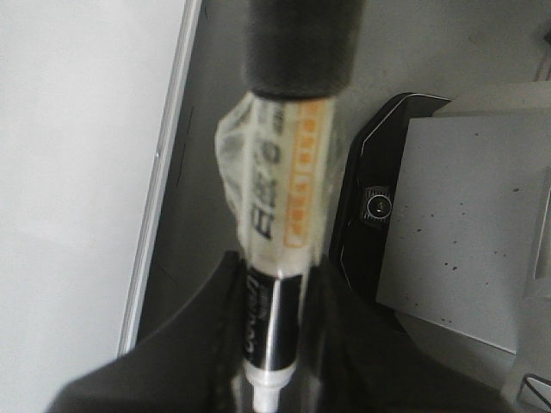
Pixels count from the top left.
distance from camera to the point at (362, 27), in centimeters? 104.5 centimeters
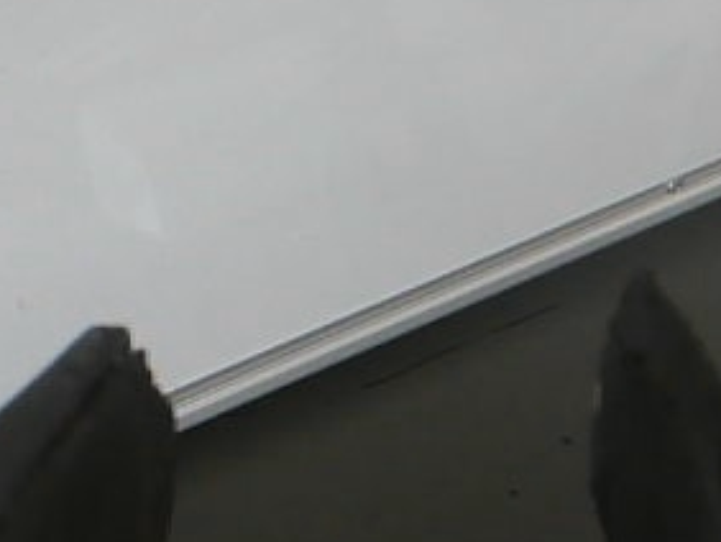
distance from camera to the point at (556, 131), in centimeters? 45.0 centimeters
